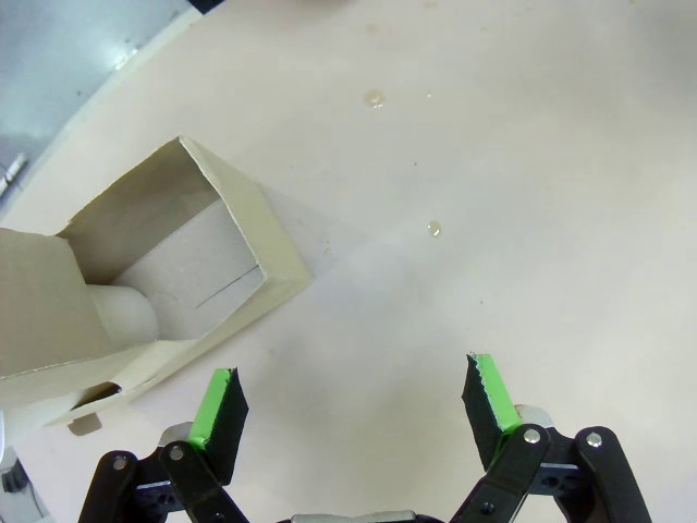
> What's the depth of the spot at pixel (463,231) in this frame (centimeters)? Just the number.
23.4
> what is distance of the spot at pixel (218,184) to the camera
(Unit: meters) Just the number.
0.163
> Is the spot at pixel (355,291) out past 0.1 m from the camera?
Yes
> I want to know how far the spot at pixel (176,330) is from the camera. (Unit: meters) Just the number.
0.256
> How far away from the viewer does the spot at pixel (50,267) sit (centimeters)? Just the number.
15.1
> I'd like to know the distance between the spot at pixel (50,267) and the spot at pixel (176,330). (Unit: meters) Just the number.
0.116
